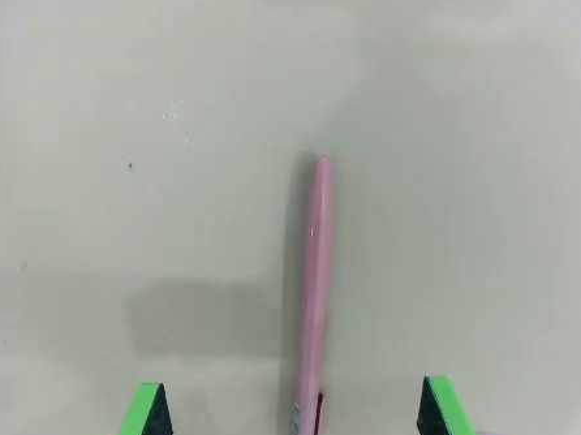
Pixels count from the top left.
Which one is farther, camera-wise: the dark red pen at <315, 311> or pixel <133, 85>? The dark red pen at <315, 311> is deeper.
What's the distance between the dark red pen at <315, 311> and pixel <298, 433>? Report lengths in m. Just about 0.062 m.
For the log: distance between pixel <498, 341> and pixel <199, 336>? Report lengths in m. That's roughly 0.124 m.
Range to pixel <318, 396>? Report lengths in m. The camera is 0.184 m from pixel <318, 396>.
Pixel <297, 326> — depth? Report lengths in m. Estimated at 0.175 m.
